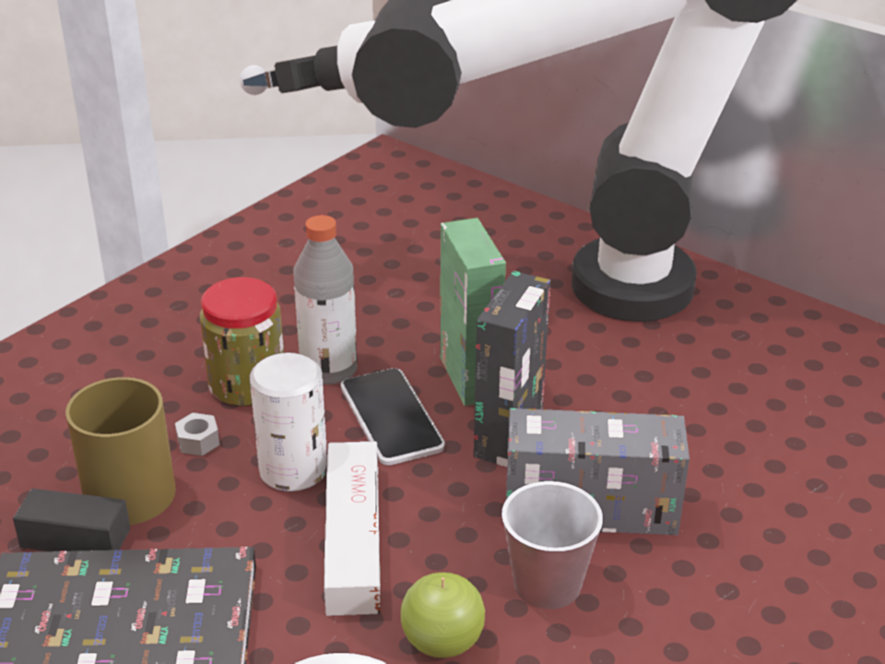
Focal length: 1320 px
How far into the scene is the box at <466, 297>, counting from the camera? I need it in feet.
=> The camera sees the box at <466, 297> at a depth of 4.3 feet.
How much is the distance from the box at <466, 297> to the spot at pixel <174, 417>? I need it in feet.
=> Measured point to point, the box at <466, 297> and the spot at pixel <174, 417> are 1.1 feet apart.
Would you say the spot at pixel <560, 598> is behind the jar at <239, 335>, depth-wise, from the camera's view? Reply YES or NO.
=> NO
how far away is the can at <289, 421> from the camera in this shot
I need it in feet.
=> The depth of the can at <289, 421> is 4.0 feet.
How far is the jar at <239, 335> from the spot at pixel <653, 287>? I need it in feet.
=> The vector from the jar at <239, 335> to the spot at pixel <653, 287> has a length of 1.6 feet.
